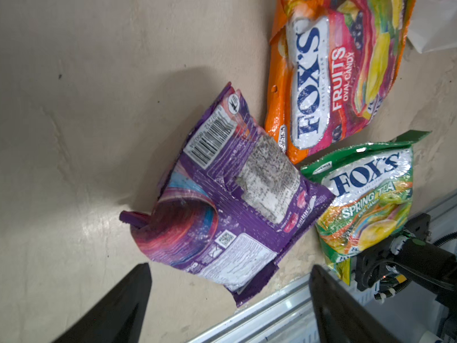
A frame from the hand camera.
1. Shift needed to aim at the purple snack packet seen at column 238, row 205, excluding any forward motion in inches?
0.2 inches right; 0.2 inches up
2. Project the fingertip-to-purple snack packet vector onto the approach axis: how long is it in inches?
~1.8 inches
